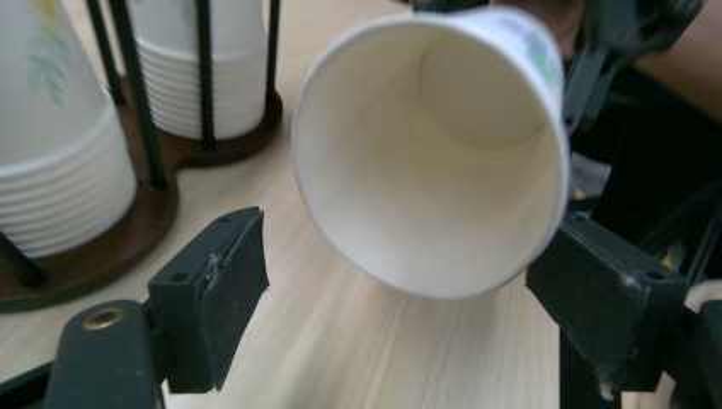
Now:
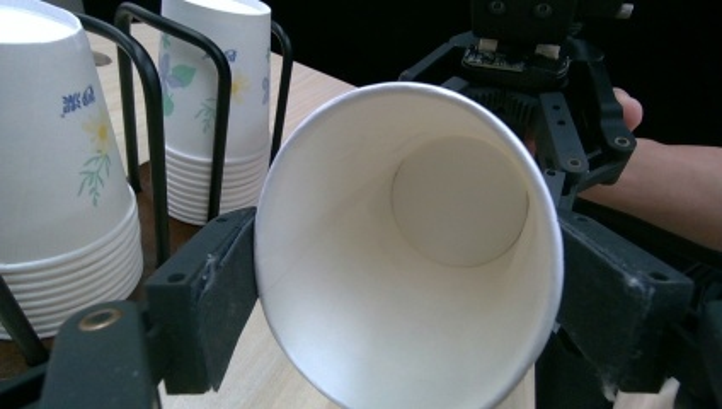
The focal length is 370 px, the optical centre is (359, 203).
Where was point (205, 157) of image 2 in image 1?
[188, 54]
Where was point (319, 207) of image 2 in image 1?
[330, 82]
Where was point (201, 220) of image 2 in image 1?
[195, 133]
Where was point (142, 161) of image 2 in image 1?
[121, 71]
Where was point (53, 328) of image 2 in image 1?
[40, 247]
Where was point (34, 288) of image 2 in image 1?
[4, 203]
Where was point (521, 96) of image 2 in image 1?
out of view
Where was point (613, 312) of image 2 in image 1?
on the gripper
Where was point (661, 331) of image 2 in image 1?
on the gripper
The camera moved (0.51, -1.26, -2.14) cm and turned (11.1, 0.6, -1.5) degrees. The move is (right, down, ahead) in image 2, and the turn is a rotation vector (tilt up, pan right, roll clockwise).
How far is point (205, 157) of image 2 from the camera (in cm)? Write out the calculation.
Match in image 1: (188, 54)
Lens distortion: small
Without the rotation = (188, 54) rotated by (-11.1, -0.6, 1.5) degrees = (196, 128)
Disparity in y = 128 - 157 = -29 px
Pixels from centre = 128 - 203 = -75 px
Depth = (focal length * move down - pixels from centre * move ahead) / disparity = (370 * (-1.26) - (-75) * (-2.14)) / (-29) = (-466.2 - 160.5) / (-29) = -626.7 / (-29) = 21.6 cm
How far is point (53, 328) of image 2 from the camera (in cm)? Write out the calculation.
Match in image 1: (40, 247)
Lens distortion: small
Without the rotation = (40, 247) rotated by (-11.1, -0.6, 1.5) degrees = (18, 314)
Disparity in x = 18 - 53 = -35 px
Pixels from centre = 18 - 359 = -341 px
Depth = (focal length * move right - pixels from centre * move ahead) / disparity = (370 * 0.51 - (-341) * (-2.14)) / (-35) = (188.7 - 729.74) / (-35) = -541.04 / (-35) = 15.5 cm
